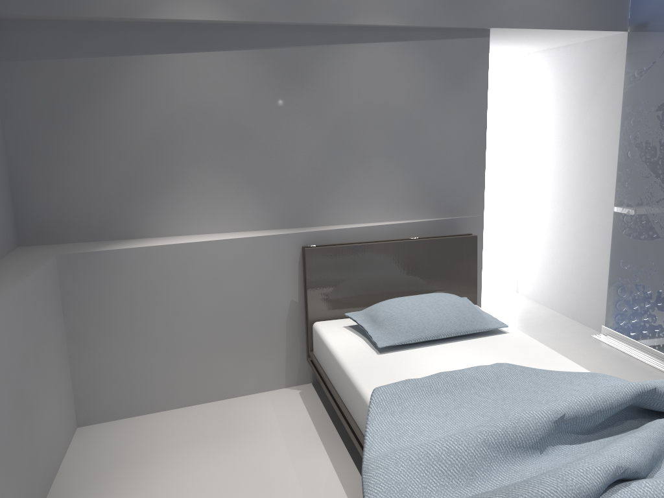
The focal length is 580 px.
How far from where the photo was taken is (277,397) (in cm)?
320

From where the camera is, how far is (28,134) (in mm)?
2849

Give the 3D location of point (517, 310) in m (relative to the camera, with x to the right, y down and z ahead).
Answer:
(1.48, 0.49, 4.57)

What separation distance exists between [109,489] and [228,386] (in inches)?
34.8

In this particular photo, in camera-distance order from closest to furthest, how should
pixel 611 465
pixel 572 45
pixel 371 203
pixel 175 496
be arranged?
pixel 611 465 → pixel 175 496 → pixel 371 203 → pixel 572 45

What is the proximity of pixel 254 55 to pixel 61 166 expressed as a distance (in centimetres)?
114

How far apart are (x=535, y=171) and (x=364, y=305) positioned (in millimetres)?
2236

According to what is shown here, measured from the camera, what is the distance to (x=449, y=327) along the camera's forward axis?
9.18 feet

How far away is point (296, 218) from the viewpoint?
3282 millimetres

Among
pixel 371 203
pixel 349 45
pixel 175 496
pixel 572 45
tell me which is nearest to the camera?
pixel 175 496

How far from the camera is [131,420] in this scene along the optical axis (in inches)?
117

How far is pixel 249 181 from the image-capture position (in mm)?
3173

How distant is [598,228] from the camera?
3981 millimetres

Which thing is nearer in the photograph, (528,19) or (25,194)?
(25,194)

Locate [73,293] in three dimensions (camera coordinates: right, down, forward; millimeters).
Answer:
(-1254, 215, 2790)

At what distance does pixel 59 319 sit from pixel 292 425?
48.6 inches

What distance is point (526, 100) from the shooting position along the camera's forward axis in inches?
185

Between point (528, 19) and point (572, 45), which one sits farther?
point (572, 45)

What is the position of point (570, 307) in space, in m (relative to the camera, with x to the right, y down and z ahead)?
(1.80, 0.44, 4.34)

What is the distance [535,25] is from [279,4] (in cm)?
154

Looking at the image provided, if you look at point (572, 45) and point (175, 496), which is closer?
point (175, 496)

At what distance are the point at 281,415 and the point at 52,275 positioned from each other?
131cm

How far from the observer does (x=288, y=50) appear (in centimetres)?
309
